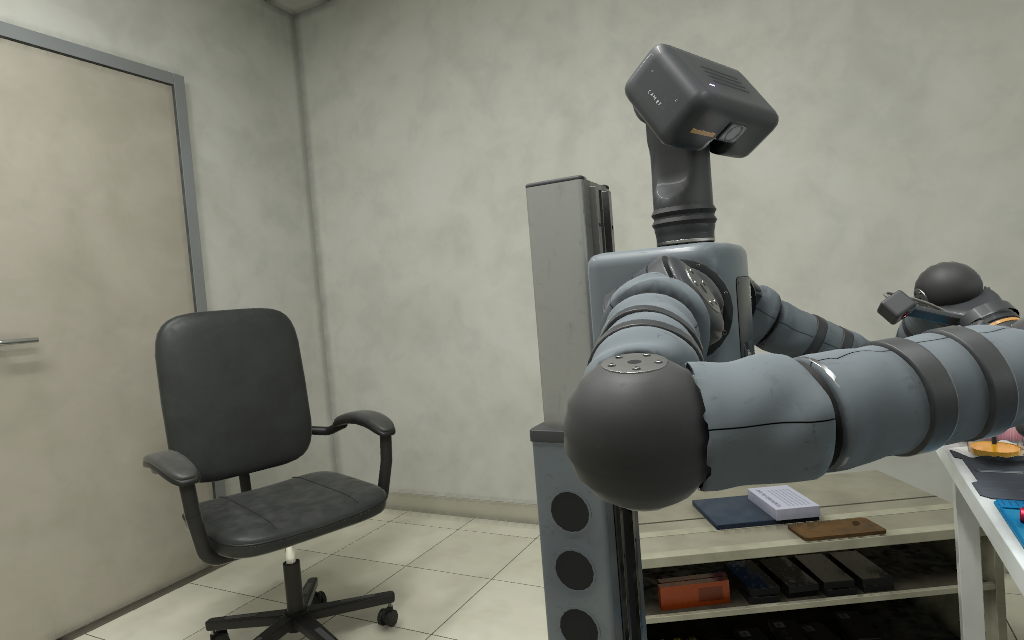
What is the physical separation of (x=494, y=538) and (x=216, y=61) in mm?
2469

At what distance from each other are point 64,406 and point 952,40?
3.213m

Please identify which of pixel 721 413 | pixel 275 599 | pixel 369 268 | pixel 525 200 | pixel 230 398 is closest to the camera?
pixel 721 413

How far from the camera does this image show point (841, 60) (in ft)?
6.982

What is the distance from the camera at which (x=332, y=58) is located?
3140 millimetres

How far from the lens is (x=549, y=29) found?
2.601 m

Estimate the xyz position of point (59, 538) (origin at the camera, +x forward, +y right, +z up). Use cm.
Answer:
(211.5, -155.0, -74.9)

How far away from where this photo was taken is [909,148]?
80.99 inches

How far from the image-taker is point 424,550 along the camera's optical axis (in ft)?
8.517

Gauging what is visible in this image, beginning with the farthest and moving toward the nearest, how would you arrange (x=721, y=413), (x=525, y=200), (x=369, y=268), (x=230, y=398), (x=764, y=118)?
(x=369, y=268) → (x=525, y=200) → (x=230, y=398) → (x=764, y=118) → (x=721, y=413)

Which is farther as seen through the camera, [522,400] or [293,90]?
[293,90]

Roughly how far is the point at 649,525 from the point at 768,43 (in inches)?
68.91

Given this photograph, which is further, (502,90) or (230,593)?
(502,90)

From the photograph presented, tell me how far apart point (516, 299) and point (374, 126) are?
114.9cm

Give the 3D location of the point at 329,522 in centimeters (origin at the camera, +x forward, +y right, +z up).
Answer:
(171.1, -50.6, -56.1)

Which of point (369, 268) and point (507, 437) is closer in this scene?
point (507, 437)

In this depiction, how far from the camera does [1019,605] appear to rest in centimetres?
182.2

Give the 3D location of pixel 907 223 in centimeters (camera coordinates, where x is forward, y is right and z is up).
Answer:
(207.4, 132.9, 32.4)

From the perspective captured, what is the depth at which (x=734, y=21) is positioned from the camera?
2273 millimetres

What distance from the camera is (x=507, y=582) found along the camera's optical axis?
224.1 centimetres

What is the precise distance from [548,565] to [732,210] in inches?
73.58

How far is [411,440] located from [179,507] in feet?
3.404

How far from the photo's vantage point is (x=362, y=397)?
10.519 ft
